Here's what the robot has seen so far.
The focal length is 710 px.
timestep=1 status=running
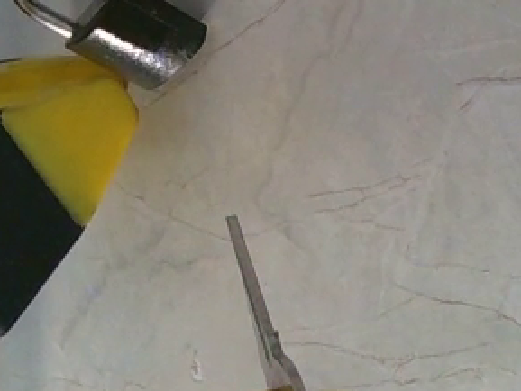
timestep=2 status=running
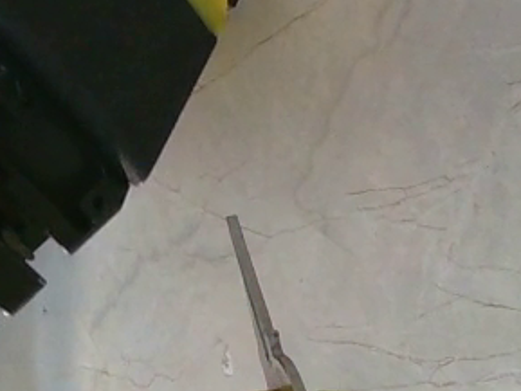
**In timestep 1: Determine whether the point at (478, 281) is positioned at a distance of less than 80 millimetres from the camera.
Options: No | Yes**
No

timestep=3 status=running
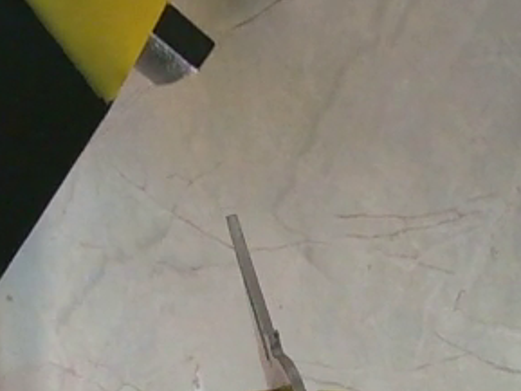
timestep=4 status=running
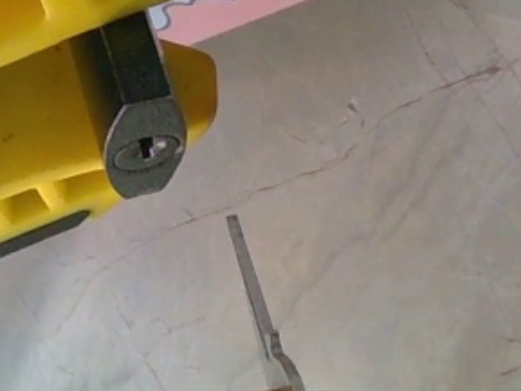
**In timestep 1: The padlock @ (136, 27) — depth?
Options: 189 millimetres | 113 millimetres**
189 millimetres

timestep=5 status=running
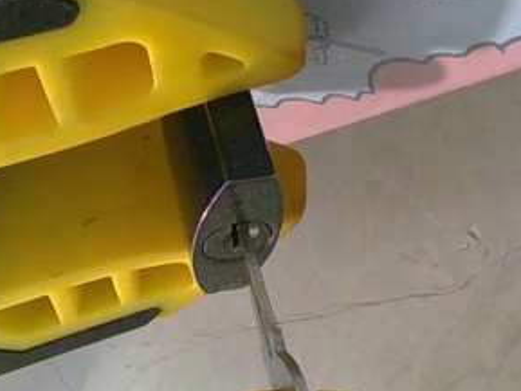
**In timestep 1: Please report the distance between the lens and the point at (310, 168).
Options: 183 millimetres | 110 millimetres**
183 millimetres

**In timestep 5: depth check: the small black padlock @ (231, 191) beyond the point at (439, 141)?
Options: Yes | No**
No

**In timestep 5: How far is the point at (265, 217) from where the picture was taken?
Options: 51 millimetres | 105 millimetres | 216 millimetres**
105 millimetres

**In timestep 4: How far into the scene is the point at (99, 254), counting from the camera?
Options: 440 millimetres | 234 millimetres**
234 millimetres

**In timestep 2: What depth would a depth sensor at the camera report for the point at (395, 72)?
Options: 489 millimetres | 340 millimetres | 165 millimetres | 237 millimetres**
165 millimetres

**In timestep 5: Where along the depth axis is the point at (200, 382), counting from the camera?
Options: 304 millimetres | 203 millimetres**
203 millimetres

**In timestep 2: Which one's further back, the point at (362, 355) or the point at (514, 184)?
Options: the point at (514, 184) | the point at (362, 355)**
the point at (362, 355)

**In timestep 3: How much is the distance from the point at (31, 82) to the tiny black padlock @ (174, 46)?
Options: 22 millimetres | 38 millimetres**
38 millimetres

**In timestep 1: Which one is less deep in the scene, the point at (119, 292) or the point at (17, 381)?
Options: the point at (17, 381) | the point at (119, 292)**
the point at (119, 292)

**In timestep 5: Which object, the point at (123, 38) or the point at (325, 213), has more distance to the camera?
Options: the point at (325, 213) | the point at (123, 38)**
the point at (325, 213)

